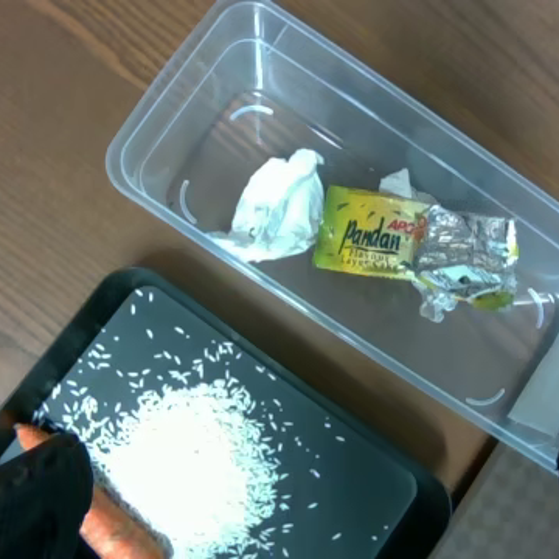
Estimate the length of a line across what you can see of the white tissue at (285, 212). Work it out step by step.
True size ~ 5.5 cm
Opposite edges: (247, 184), (315, 233)
Apparent size = sqrt((315 - 247)**2 + (233 - 184)**2) = 84 px
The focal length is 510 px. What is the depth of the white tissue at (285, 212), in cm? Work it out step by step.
Distance = focal length * true size / apparent size = 510 * 5.5 / 84 = 33.4 cm
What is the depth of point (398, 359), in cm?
37.2
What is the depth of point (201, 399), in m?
0.345
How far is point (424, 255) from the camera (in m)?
0.316
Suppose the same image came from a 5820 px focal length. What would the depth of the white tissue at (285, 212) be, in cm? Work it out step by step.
Distance = focal length * true size / apparent size = 5820 * 5.5 / 84 = 381.1 cm
